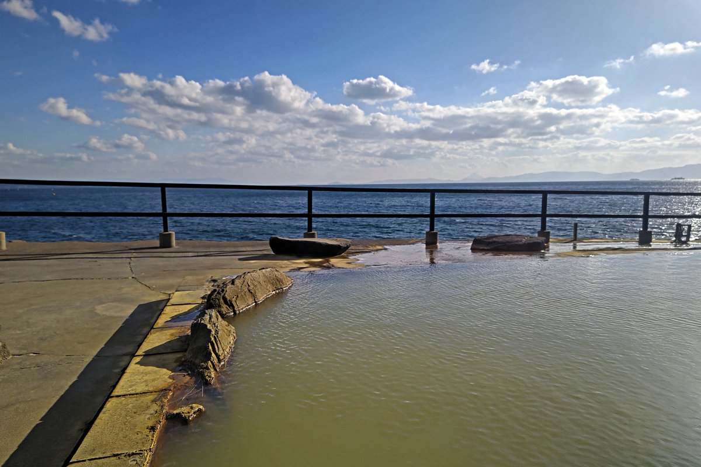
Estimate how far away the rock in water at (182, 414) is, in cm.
194.0
